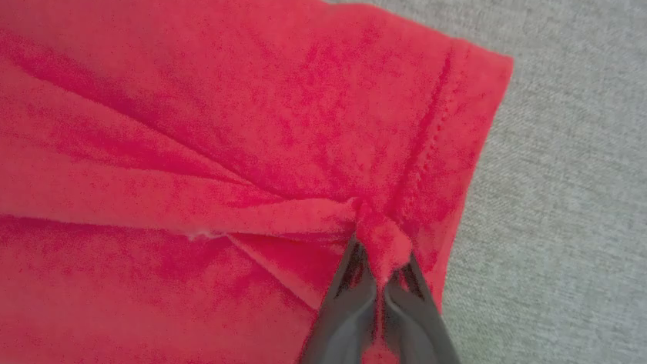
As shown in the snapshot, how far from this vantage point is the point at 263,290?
113 mm

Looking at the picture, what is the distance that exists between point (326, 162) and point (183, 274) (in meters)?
0.05

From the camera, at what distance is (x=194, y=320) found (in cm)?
11.4

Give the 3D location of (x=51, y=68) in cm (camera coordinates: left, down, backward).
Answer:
(7.8, -3.3, -11.8)

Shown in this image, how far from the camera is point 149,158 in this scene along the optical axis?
114 mm

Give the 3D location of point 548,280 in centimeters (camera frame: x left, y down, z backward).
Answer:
(-6.7, 3.0, -10.6)

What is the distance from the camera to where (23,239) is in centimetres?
12.0

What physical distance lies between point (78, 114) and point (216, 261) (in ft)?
0.19

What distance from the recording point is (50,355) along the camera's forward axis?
0.12 meters

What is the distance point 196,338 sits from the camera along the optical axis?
11.4cm

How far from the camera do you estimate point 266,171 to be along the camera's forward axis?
0.11m

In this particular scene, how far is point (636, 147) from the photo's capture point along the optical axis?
108 millimetres

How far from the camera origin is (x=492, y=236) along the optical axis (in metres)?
0.11

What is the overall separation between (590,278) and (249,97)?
0.11m

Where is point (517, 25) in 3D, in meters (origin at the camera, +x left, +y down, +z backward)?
(-0.060, -0.049, -0.114)

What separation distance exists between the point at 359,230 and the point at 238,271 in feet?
0.13

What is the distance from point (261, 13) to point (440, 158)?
6.5 cm

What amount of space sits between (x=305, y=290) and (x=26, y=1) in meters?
0.11
